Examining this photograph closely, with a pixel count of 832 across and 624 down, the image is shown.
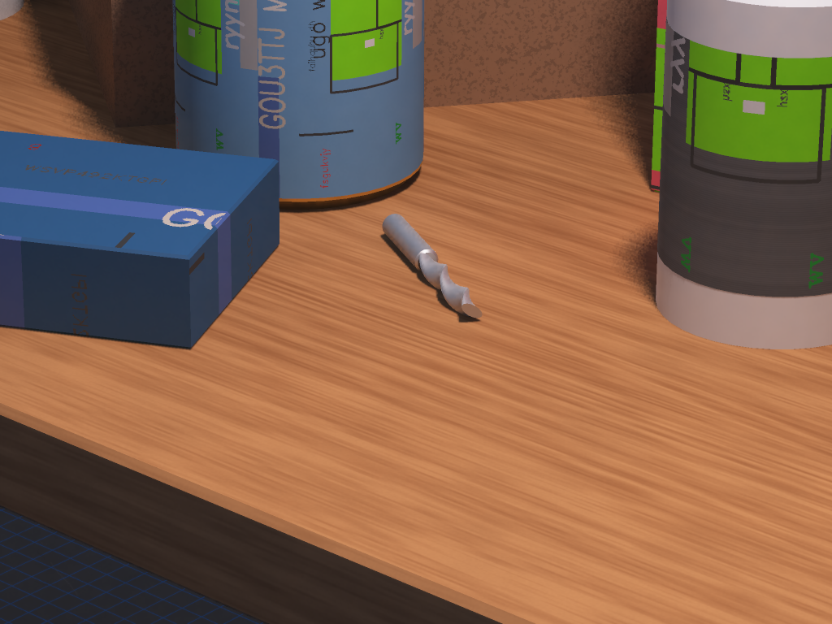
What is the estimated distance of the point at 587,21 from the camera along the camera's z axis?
1023 millimetres

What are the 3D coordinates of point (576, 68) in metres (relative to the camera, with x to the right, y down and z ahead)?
(0.051, -0.078, 1.028)

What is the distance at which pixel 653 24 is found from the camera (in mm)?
1028

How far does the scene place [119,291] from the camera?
0.845 meters

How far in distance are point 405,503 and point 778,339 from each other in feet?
0.440

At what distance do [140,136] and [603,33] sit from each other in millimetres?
152

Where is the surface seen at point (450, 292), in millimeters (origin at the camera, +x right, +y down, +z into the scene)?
(9, -5, 872)

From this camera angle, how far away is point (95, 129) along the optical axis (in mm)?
1002

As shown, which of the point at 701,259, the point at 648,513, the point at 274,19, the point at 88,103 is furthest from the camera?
the point at 88,103

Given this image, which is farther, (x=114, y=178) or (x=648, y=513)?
(x=114, y=178)

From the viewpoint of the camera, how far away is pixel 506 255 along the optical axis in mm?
908

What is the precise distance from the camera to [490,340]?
0.853 metres

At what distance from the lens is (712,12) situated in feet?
2.694

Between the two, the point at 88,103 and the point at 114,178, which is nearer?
the point at 114,178

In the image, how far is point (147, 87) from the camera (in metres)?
1.000

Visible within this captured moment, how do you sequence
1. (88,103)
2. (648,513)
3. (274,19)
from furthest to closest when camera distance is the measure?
1. (88,103)
2. (274,19)
3. (648,513)

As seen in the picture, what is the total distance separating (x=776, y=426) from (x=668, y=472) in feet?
0.129

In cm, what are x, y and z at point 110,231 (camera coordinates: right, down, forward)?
(-8.1, -2.1, 85.2)

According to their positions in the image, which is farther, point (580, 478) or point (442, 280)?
point (442, 280)

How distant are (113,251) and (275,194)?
76mm

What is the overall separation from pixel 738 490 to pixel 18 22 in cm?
41.5

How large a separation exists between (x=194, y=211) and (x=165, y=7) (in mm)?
144

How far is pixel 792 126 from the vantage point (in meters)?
0.825
